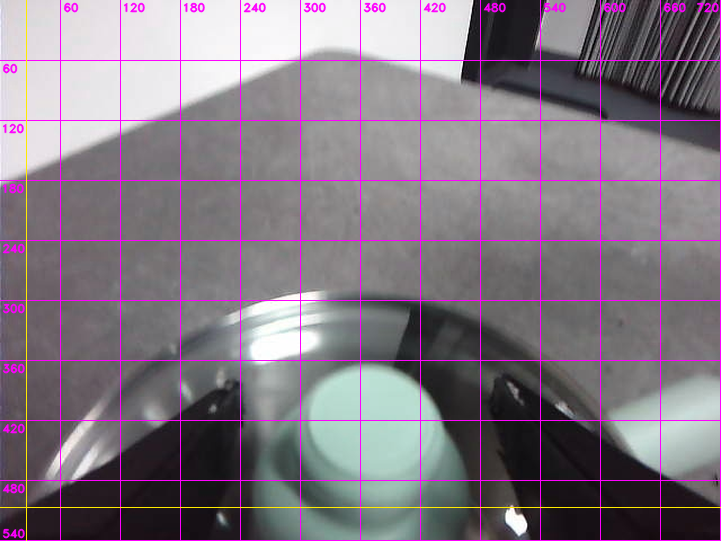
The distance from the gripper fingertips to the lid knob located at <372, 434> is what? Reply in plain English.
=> Around 3.0 cm to the lid knob located at <372, 434>.
